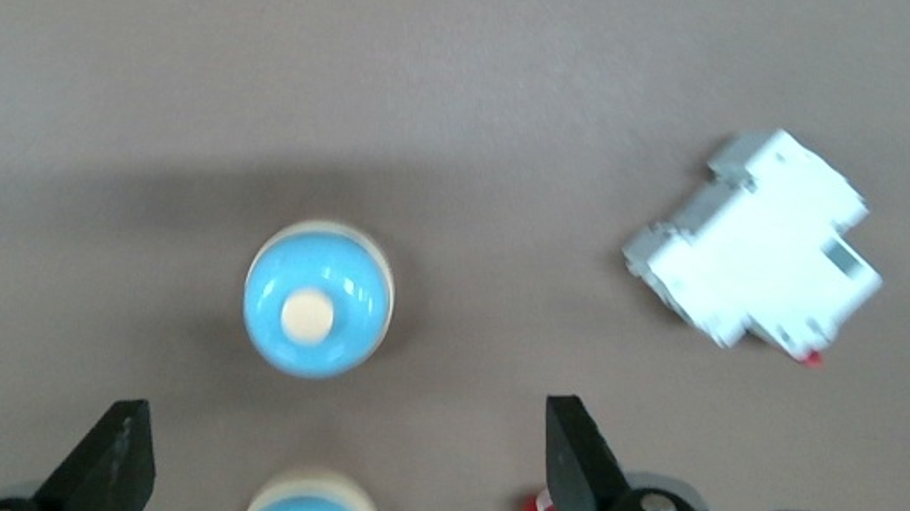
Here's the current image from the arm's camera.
Width-wise, the white plastic block comes in at 7.6 centimeters.
The depth at the white plastic block is 24.4 centimeters.
